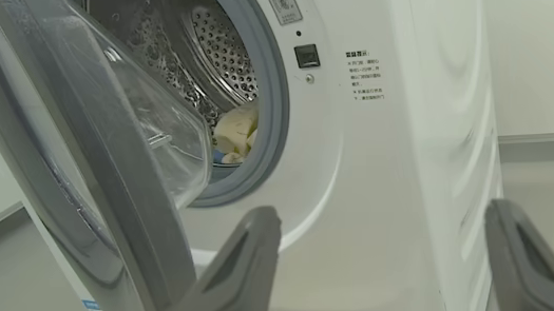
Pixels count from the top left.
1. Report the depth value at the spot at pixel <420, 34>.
approx. 459 mm
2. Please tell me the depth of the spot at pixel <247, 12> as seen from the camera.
approx. 477 mm
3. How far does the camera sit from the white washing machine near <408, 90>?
approx. 429 mm
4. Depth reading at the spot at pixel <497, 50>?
approx. 967 mm
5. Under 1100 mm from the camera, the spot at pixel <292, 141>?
yes
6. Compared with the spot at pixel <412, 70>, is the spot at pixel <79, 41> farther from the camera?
no
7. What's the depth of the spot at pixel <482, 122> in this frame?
approx. 695 mm
